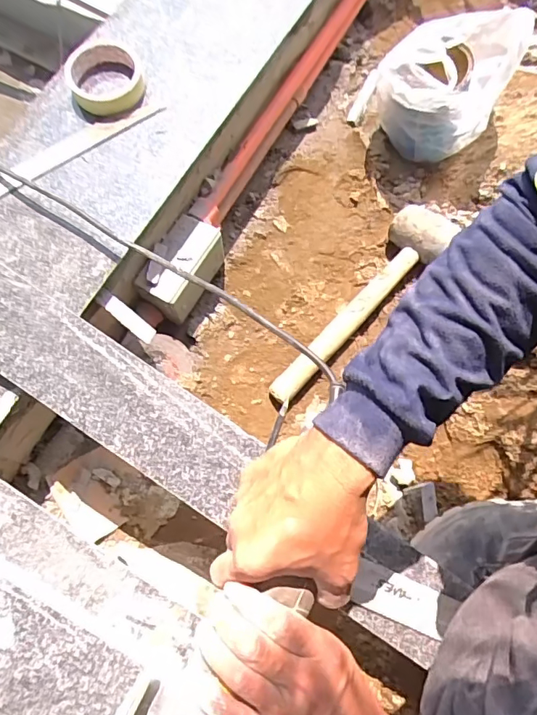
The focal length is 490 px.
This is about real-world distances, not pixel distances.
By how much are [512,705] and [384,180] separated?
68.2 cm

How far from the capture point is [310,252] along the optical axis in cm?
70.9

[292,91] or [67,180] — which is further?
[292,91]

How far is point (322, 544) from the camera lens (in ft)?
1.01

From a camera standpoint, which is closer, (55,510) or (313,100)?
(55,510)

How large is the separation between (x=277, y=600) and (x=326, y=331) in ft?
1.27

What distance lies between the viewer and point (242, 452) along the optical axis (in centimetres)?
48.4

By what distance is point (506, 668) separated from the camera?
0.720 feet

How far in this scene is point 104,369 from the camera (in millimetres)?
489

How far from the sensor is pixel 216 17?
0.65 meters

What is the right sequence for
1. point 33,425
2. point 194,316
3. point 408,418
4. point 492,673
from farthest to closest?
point 194,316 → point 33,425 → point 408,418 → point 492,673

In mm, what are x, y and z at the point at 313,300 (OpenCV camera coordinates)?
(64, -80, 691)

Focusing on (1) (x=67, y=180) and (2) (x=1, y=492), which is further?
(1) (x=67, y=180)

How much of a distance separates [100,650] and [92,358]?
25.5cm

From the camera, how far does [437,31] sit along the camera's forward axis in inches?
26.11

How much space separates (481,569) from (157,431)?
1.226 ft

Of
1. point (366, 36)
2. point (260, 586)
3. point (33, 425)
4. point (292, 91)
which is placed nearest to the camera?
point (260, 586)

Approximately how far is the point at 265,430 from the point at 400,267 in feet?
0.92

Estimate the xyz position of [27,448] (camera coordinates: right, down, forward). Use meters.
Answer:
(-0.280, 0.106, 0.571)

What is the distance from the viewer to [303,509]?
30.6 cm

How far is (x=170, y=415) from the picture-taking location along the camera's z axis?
48.5cm

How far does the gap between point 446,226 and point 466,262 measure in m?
0.39

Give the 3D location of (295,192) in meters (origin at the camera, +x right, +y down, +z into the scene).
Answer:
(0.041, -0.248, 0.736)
